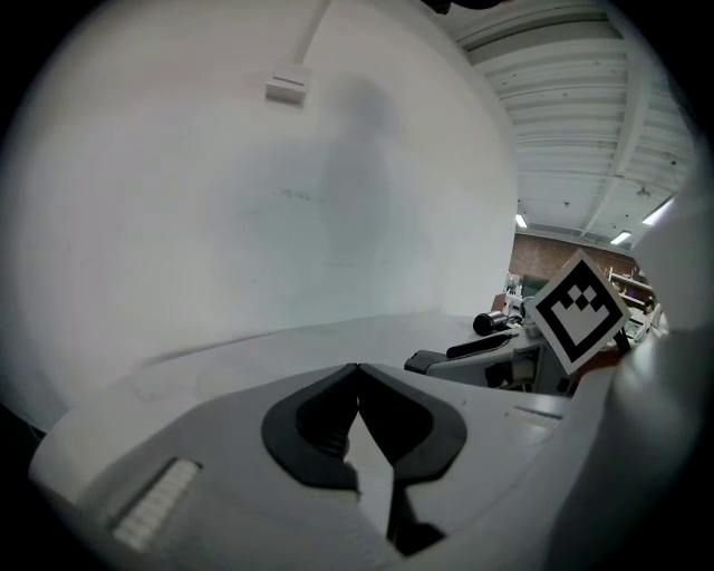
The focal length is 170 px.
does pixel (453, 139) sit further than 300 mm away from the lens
yes
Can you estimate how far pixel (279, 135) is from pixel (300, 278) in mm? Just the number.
321
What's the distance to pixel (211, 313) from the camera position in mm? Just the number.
291
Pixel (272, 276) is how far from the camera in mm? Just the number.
343
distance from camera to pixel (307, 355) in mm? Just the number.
311
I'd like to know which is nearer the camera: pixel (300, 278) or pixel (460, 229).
pixel (300, 278)
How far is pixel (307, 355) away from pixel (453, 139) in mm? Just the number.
926
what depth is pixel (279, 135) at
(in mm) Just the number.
267
